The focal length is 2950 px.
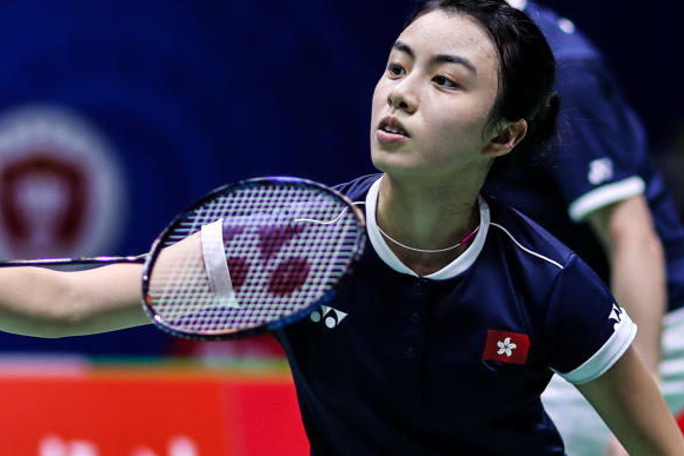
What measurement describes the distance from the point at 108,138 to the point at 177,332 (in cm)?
1190

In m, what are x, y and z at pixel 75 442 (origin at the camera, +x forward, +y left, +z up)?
(10.17, 0.92, -0.74)

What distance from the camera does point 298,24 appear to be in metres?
16.6

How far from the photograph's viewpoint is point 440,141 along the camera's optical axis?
189 inches

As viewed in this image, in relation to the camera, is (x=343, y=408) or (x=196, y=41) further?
(x=196, y=41)

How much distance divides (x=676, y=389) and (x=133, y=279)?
2.87 metres

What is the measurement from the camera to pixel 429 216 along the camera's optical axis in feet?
16.4

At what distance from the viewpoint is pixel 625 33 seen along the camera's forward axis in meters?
17.5

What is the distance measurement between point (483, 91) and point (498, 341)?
0.42 metres

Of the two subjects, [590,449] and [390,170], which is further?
[590,449]

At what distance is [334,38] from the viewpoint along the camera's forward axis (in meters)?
16.7

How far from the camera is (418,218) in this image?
4977 mm

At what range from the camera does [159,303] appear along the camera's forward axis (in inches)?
191

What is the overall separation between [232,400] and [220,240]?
559cm

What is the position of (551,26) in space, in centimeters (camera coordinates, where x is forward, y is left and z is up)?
(687, -49, 47)

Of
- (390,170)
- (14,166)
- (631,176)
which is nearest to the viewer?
(390,170)

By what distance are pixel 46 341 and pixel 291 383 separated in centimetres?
684

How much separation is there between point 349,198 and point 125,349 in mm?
11777

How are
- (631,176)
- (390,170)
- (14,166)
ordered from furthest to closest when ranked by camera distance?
1. (14,166)
2. (631,176)
3. (390,170)

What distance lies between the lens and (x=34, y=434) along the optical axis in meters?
10.1

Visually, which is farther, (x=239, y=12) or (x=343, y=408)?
(x=239, y=12)

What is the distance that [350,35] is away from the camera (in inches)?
659

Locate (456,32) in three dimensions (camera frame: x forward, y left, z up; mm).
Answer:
(4925, -191, 326)
